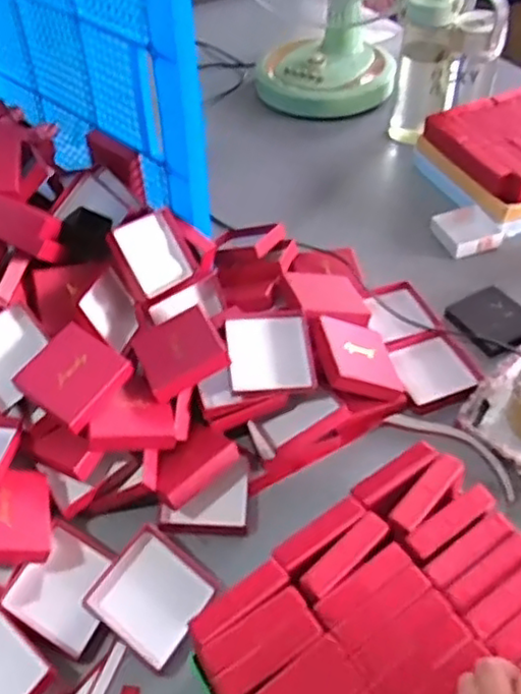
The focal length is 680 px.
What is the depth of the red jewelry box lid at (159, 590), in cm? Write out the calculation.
Edges: (189, 554), (120, 639)
True size ≈ 10.3 cm
Apparent size = √((189 - 120)² + (639 - 554)²) = 109 px
Depth = focal length × true size / apparent size = 680 × 10.3 / 109 = 64.3 cm
